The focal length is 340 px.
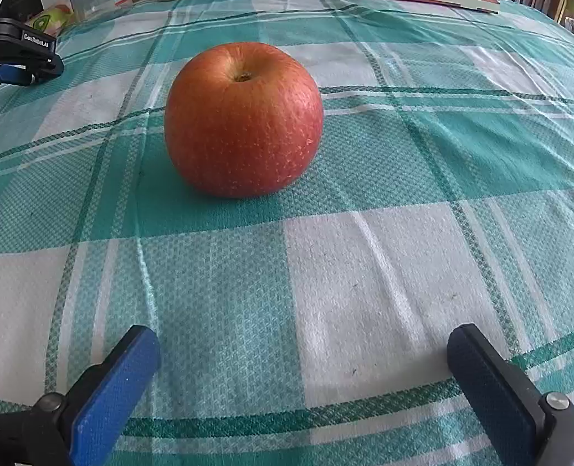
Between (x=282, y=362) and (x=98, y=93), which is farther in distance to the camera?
(x=98, y=93)

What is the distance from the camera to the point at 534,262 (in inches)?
4.75

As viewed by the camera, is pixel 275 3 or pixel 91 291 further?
pixel 275 3

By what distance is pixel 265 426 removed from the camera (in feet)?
0.307

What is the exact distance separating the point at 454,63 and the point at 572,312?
206mm

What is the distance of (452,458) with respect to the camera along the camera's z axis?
81mm

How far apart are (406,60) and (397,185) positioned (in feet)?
0.448

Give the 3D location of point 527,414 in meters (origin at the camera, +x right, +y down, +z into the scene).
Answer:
(0.055, 0.042, 0.055)

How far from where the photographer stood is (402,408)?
3.69 inches

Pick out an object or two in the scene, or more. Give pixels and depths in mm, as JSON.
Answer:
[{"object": "teal-and-white checked tablecloth", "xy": [406, 160], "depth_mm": 158}]

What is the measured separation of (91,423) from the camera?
0.201 ft

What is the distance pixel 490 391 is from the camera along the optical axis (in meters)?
0.072

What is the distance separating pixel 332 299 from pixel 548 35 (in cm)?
49.5

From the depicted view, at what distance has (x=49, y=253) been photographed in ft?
0.441

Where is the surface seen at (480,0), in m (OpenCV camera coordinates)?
(0.249, -0.306, 0.315)

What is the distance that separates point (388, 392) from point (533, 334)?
0.063 metres

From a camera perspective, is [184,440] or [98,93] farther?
[98,93]

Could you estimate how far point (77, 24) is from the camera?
36.2 cm
